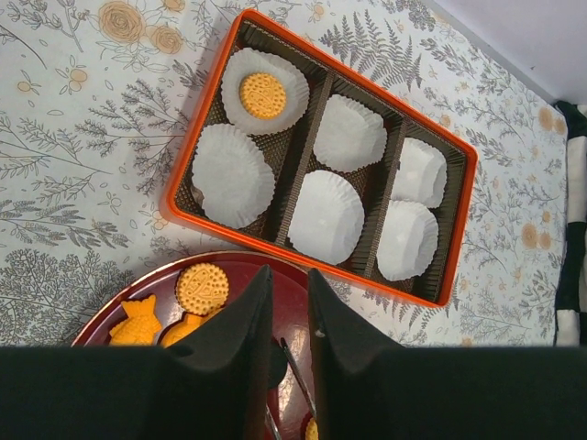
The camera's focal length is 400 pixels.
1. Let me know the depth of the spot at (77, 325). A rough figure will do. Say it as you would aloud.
Thirteen inches
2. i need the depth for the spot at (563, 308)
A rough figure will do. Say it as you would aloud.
Twenty-four inches
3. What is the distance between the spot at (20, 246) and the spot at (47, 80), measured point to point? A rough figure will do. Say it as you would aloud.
Five inches
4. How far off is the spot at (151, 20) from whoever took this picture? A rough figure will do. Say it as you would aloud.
Fifteen inches
